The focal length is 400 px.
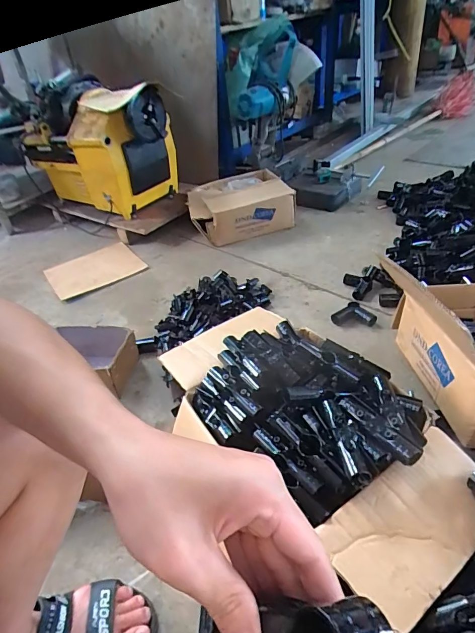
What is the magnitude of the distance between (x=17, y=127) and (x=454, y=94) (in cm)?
229.6

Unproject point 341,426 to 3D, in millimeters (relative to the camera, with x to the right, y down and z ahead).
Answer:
(151, 160, 575)

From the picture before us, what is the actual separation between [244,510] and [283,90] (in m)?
1.829

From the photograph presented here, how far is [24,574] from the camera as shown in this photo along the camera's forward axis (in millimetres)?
438

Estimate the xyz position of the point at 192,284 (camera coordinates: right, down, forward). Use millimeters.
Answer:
(-139, -101, 1236)

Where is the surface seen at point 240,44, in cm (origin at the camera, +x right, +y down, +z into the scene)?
(1.5, -149.9, 218.2)

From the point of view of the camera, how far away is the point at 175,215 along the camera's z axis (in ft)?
5.389

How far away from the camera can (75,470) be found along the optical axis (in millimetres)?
402

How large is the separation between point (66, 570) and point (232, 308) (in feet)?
2.169

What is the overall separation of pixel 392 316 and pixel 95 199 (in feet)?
4.022

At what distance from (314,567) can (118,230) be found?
1528 millimetres

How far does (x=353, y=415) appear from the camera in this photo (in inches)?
23.65

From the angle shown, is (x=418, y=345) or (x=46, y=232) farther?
(x=46, y=232)

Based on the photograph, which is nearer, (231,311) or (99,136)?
(231,311)

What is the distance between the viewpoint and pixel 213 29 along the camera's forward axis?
1.664m

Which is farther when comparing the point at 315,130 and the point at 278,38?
the point at 315,130

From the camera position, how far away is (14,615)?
463mm

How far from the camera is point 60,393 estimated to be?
10.04 inches

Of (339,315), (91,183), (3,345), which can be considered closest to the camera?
(3,345)

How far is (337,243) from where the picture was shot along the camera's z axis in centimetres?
137.4

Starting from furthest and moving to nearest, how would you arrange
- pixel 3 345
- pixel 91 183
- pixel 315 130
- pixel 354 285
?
1. pixel 315 130
2. pixel 91 183
3. pixel 354 285
4. pixel 3 345

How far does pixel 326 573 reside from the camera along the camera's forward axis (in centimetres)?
19.4

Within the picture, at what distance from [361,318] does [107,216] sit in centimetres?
110.7
